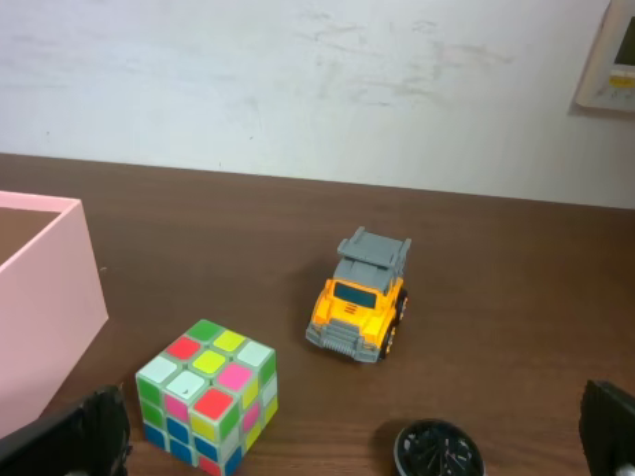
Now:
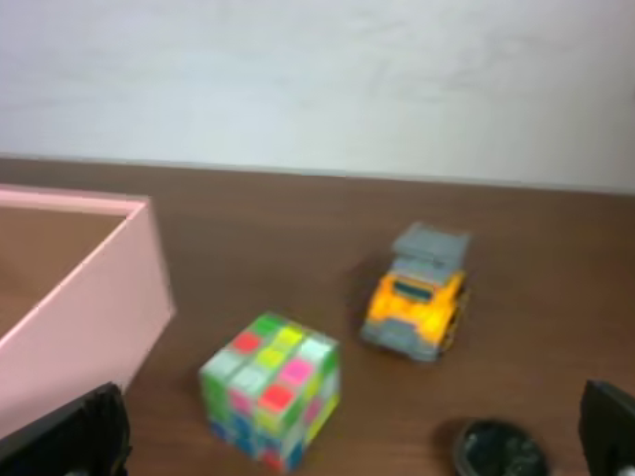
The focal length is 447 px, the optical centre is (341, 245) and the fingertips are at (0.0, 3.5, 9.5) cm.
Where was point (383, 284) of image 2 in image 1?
[327, 288]
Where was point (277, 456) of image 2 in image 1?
[215, 462]
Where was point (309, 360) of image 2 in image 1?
[248, 365]
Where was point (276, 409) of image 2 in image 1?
[214, 415]
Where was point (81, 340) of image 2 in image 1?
[3, 346]
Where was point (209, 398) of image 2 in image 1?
[146, 403]
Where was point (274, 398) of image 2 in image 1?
[212, 403]
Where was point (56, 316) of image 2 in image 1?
out of view
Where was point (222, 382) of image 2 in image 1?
[159, 387]
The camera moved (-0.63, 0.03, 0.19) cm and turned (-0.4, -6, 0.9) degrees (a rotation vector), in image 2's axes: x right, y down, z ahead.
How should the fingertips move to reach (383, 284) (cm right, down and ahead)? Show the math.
In image 1: (327, 288)
Lens distortion: small
Corrected for the turn = (327, 288) rotated by (0.4, 6, -0.9) degrees = (375, 285)
Shift in x = 375 - 383 = -8 px, too small to triangulate
Depth by eye ~ 33.5 cm
Right of the camera = (x - centre x) * depth / focal length = (383 - 341) * 33.5 / 447 = 3.1 cm
Down from the camera = (y - centre y) * depth / focal length = (284 - 245) * 33.5 / 447 = 2.9 cm
Offset = (right, down, depth) - fingertips = (3.1, 2.9, 33.5) - (0.0, 3.5, 9.5) = (3.1, -0.6, 24.0) cm
Between the fingers? no
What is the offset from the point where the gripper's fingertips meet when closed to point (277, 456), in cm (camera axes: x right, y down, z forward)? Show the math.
In image 1: (215, 462)
Lens distortion: small
Corrected for the turn = (215, 462) rotated by (0.4, 6, -0.9) degrees = (268, 455)
Shift in x = 268 - 277 = -9 px, too small to triangulate
Depth by eye ~ 24.7 cm
Right of the camera = (x - centre x) * depth / focal length = (277 - 341) * 24.7 / 447 = -3.5 cm
Down from the camera = (y - centre y) * depth / focal length = (456 - 245) * 24.7 / 447 = 11.7 cm
Offset = (right, down, depth) - fingertips = (-3.5, 11.7, 24.7) - (0.0, 3.5, 9.5) = (-3.5, 8.2, 15.2) cm
Between the fingers? no
